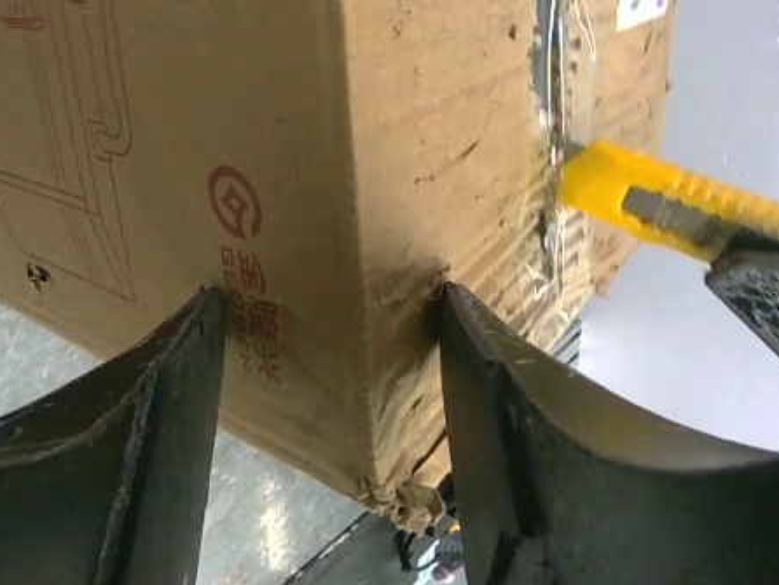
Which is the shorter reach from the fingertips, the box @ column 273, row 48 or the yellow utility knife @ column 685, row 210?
The answer is the box.
